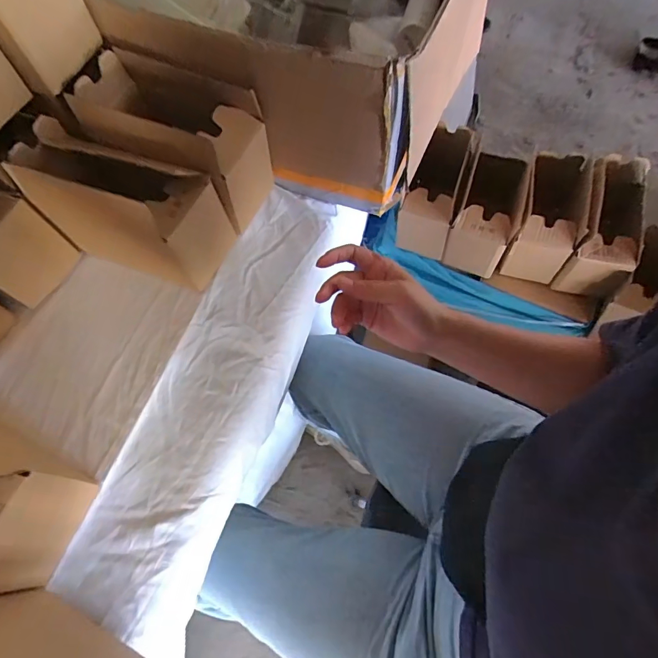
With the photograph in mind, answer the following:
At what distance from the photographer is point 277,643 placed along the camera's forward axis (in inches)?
19.96

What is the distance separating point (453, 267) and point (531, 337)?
430 mm

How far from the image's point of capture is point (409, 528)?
590mm

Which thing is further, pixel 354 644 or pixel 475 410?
pixel 475 410

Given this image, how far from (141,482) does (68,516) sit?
0.070 m

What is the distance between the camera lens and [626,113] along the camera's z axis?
158.7 cm

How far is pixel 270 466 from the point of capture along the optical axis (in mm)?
954

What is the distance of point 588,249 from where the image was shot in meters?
0.700

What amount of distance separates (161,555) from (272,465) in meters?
0.538

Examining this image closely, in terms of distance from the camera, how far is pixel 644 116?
1.580 meters

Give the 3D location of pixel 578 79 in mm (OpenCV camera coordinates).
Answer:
(964, -962, 1635)

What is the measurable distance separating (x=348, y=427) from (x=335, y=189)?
1.149 ft

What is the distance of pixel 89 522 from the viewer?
1.420ft

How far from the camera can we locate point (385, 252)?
88.8cm

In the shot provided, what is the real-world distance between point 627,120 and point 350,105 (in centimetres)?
163.1

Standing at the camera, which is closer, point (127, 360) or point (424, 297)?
point (424, 297)

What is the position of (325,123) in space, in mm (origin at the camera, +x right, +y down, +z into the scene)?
(-4, -250, 517)

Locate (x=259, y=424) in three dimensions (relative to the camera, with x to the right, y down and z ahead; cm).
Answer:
(-8.5, 11.8, 52.3)

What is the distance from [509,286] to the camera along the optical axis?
812 mm

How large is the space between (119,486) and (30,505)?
0.102 meters

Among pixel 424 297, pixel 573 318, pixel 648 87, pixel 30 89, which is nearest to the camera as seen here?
pixel 424 297

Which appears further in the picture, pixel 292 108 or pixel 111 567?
pixel 292 108

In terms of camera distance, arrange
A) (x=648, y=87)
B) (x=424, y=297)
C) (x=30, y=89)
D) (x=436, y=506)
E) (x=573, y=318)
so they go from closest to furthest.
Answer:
(x=424, y=297), (x=30, y=89), (x=436, y=506), (x=573, y=318), (x=648, y=87)
